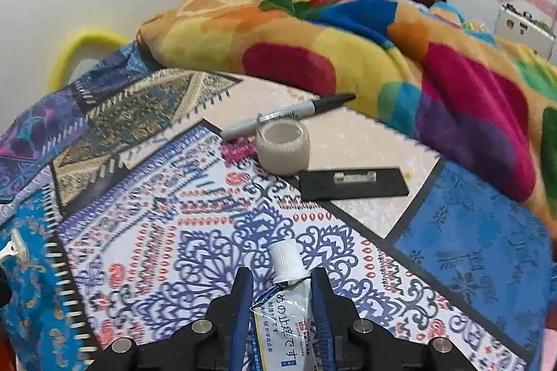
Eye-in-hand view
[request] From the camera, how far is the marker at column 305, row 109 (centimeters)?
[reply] 21.5 cm
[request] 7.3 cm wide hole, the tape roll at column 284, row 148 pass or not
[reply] Yes
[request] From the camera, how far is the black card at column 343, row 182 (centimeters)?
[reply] 17.2 cm
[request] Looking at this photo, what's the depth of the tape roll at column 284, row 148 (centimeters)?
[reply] 16.7 cm
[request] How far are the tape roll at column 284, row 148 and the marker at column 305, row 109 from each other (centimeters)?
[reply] 7.1 cm
